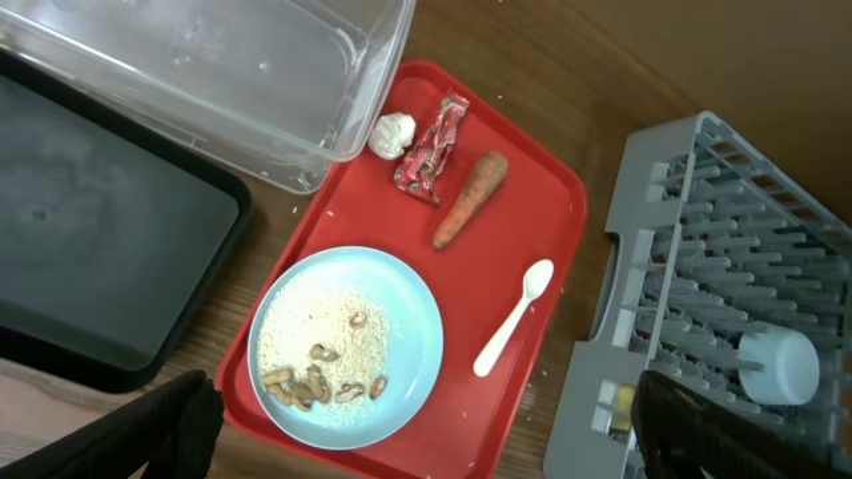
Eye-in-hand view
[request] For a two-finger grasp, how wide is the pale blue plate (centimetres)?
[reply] ~18.3 centimetres.
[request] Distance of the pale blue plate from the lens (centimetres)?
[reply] ~41.6 centimetres.
